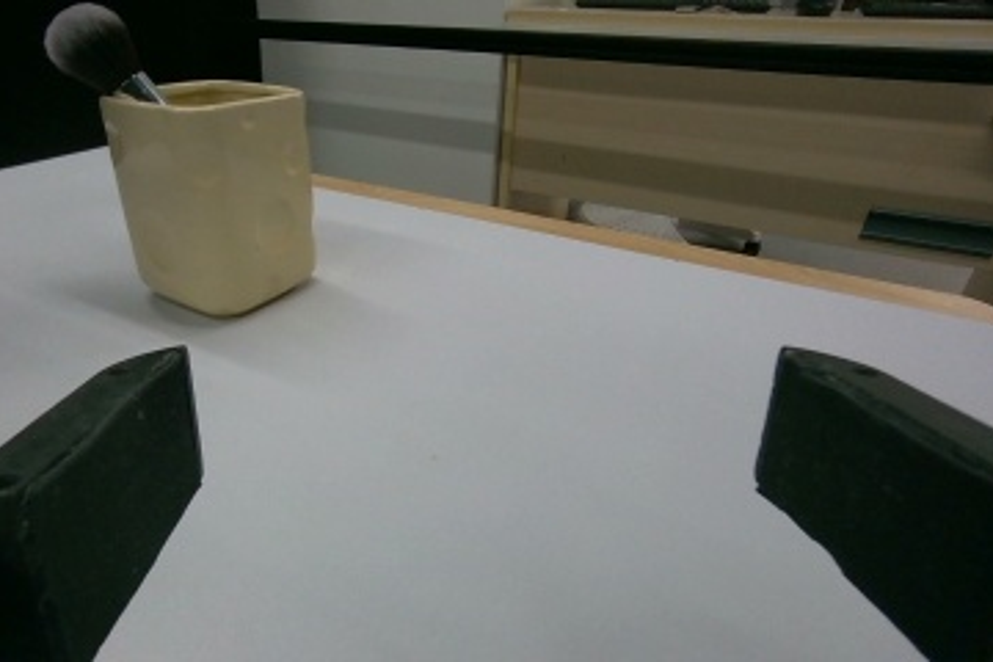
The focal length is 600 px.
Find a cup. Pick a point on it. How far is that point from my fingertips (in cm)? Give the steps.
Where the fingertips would meet: at (471, 365), depth ≈ 11.2 cm
Cup: at (213, 194), depth ≈ 28.3 cm
Forward = object depth - fingertip depth = 28.3 - 11.2 = 17.1 cm
Right of the fingertips ≈ -10.8 cm
Down from the fingertips ≈ -7.1 cm
Straight-line distance = √(forward² + right² + down²) = √(17.1² + (-10.8)² + (-7.1)²) = 21.4 cm
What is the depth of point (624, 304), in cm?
34.6
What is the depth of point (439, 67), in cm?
153.0
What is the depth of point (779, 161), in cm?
124.2
